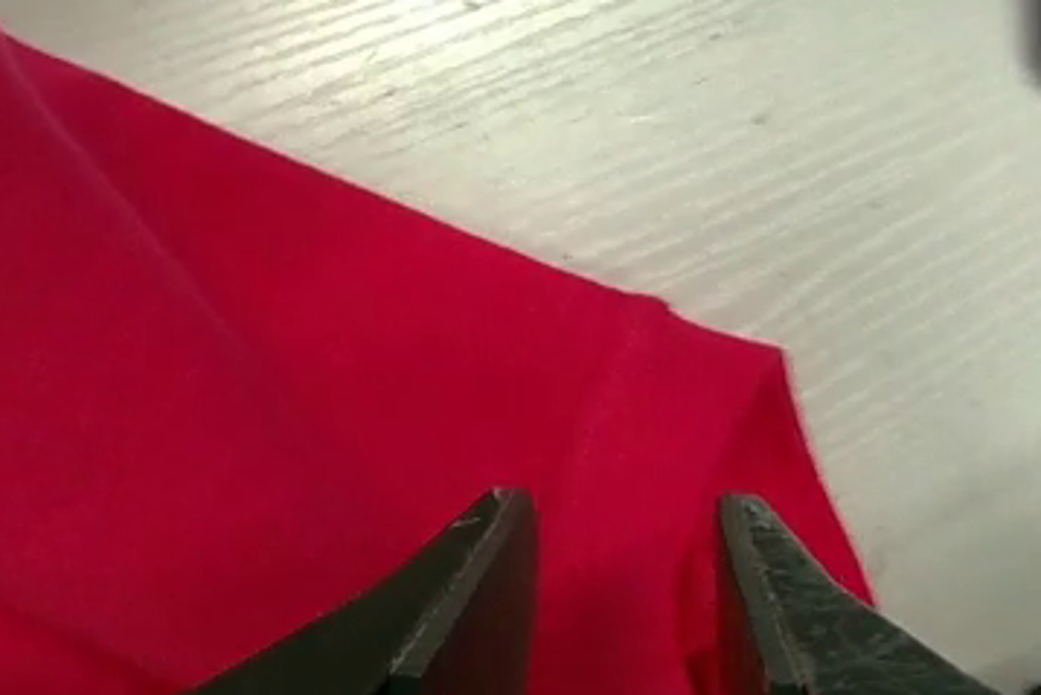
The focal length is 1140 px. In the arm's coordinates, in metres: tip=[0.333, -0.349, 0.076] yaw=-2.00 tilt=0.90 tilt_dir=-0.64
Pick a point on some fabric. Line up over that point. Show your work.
Fabric: at (103, 388)
Spot straight below the gripper: (555, 476)
Gap right in the image ≈ -0.071 m
Gap up in the image ≈ 0.017 m
Image right, in the arm's axes = (cos(yaw), sin(yaw)) = (cos(-2.00), sin(-2.00)) = (-0.416, -0.909)
Image up, in the arm's axes = (-sin(yaw), cos(yaw)) = (0.909, -0.416)
Move = gap right × image right + gap up × image up = -0.071 × (-0.416, -0.909) + 0.017 × (0.909, -0.416) = (0.045, 0.057) m
Goal = tip + move = (0.333, -0.349) + (0.045, 0.057) = (0.378, -0.292) m
Distance to move = √(0.045² + 0.057²) = 0.073 m
Lined up before the move (within 0.02 m)? 0.073 ≥ 0.02, so no
